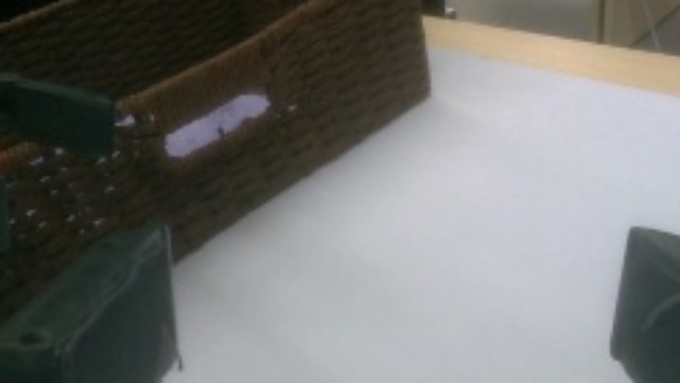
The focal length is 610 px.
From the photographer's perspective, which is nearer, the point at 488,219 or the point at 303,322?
the point at 303,322

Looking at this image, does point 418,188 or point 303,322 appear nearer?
point 303,322

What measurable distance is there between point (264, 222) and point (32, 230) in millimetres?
144

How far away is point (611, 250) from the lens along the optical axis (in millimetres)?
326

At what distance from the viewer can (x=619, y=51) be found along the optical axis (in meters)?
0.55

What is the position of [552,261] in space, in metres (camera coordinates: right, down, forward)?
(0.116, 0.038, 0.329)

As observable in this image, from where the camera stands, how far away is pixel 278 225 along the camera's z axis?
1.335 feet

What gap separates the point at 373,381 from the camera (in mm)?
289

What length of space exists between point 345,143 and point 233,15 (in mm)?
265

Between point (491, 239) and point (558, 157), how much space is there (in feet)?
0.30

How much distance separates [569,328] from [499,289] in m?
0.04

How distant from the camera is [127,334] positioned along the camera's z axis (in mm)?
75

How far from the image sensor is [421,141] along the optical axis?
453 millimetres

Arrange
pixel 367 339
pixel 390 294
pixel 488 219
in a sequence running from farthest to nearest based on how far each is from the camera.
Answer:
1. pixel 488 219
2. pixel 390 294
3. pixel 367 339

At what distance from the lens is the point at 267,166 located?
420 mm

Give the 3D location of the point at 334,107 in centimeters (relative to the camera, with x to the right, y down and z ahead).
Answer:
(-0.4, -6.1, 44.6)

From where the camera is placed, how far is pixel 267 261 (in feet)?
1.24

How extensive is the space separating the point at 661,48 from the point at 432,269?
1.80 m

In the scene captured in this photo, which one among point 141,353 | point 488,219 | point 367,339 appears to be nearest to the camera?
point 141,353

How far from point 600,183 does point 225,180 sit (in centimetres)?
23.8

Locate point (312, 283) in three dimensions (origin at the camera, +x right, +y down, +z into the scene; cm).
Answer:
(-1.6, 5.4, 35.4)

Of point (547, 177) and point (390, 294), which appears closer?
point (390, 294)

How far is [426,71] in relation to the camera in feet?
1.63
